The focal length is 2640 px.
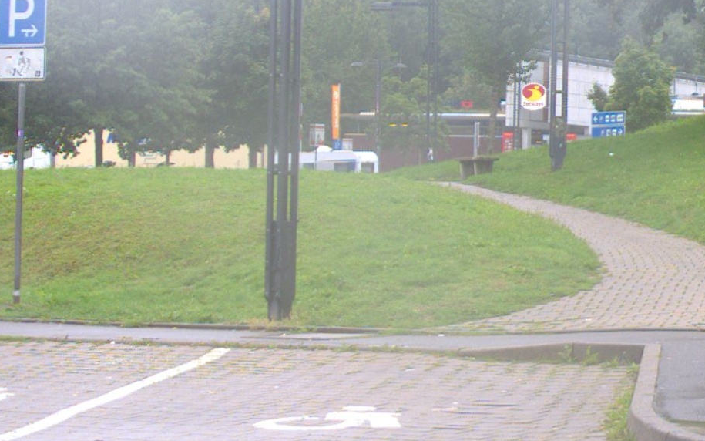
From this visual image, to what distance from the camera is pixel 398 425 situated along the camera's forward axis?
15840mm

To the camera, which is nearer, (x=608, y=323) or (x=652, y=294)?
(x=608, y=323)

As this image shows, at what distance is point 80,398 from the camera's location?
57.5 ft

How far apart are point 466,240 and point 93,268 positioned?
13.4 ft

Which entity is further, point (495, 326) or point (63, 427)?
point (495, 326)

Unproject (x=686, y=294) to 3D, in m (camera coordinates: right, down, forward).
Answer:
(3.02, 0.67, 23.78)

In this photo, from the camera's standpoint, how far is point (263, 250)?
27.1 meters

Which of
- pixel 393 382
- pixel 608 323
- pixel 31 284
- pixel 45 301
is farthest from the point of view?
pixel 31 284

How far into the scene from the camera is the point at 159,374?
1915cm

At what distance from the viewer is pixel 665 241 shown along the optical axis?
3024 centimetres

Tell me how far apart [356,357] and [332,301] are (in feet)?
14.5

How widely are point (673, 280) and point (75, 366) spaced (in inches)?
283

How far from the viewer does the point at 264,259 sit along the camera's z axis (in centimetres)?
2691

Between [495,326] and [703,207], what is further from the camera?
[703,207]

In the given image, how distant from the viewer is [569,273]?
2514cm

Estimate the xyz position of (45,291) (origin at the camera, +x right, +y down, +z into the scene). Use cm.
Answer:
(-299, 68, 2592)

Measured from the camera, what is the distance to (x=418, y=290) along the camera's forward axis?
80.4 ft

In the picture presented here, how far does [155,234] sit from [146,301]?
10.1 ft

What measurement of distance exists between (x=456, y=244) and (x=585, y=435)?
38.4 feet

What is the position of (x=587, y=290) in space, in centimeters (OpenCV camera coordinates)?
(216, 64, 2425)

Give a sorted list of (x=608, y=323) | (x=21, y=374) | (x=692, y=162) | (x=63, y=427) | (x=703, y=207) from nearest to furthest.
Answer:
(x=63, y=427) → (x=21, y=374) → (x=608, y=323) → (x=703, y=207) → (x=692, y=162)

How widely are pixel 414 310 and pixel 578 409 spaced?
23.7 feet

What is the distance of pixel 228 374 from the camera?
19062 millimetres
